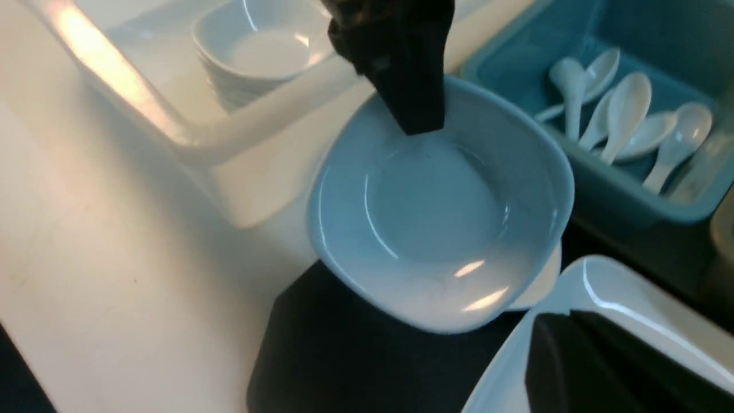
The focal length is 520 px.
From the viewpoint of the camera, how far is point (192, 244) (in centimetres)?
45.1

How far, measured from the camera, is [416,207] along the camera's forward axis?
275 millimetres

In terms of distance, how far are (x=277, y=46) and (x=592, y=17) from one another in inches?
14.67

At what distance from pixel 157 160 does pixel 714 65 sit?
58.2 cm

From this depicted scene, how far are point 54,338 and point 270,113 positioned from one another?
0.246 m

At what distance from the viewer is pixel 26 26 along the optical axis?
60.6 centimetres

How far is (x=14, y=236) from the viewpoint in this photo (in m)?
0.450

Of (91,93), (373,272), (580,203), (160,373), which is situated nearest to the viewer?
(373,272)

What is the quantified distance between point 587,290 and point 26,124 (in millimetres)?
554

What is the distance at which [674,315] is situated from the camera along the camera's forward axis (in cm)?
42.1

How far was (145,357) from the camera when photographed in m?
0.395

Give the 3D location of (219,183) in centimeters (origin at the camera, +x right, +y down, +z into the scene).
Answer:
(-12.0, -2.4, 39.5)

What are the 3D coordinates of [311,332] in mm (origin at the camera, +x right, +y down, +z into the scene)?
(-52, 91, 403)

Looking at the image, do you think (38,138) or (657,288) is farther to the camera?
(38,138)

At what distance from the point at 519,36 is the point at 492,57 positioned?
4.5cm

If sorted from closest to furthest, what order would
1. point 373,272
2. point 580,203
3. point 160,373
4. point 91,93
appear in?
point 373,272, point 160,373, point 580,203, point 91,93

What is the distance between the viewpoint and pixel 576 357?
3.58 inches

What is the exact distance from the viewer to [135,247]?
1.466 ft

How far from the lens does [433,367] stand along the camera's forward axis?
1.299ft

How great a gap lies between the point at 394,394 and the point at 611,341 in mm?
309

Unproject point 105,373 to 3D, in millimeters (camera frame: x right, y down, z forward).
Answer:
(-202, 117, 387)

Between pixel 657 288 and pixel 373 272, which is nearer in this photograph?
pixel 373 272

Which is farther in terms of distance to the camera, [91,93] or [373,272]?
[91,93]
